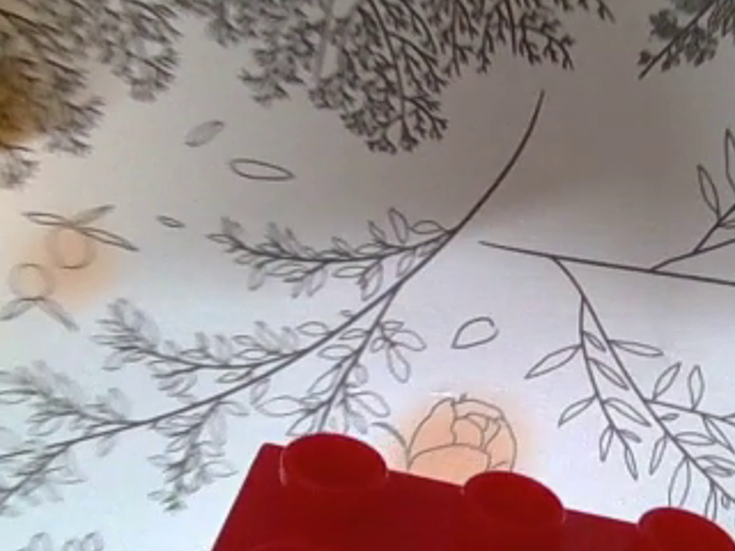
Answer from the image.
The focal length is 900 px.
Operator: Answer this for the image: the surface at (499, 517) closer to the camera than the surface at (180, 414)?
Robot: yes
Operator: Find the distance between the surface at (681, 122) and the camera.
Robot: 118 millimeters
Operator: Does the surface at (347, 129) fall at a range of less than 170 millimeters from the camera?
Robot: yes
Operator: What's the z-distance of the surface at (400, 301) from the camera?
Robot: 132 millimeters
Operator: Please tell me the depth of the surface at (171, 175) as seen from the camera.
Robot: 136 millimeters
